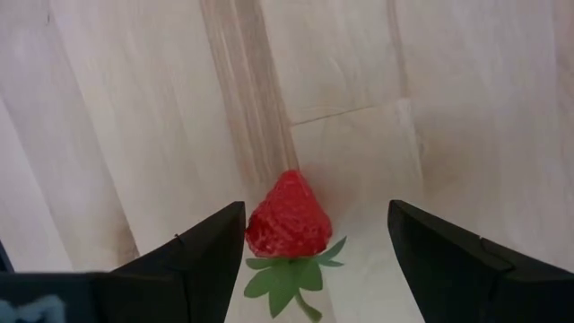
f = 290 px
Work out how far left or right the red strawberry is from the claw. 10 millimeters left.
